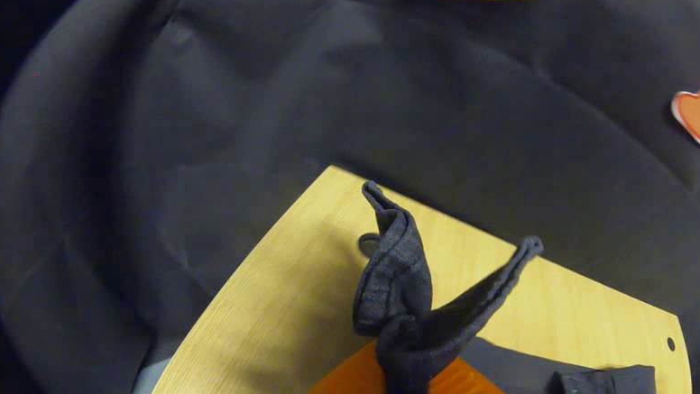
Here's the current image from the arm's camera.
From the camera's viewpoint, the farther of pixel (411, 316) and pixel (195, 352) is pixel (195, 352).
Pixel (208, 296) is at a depth of twenty-seven inches.
In camera coordinates, pixel (233, 291) has a depth of eleven inches.
Behind pixel (443, 385), at a greater camera distance, sits pixel (395, 285), by two inches.
Pixel (379, 372) appears at a camera distance of four inches.
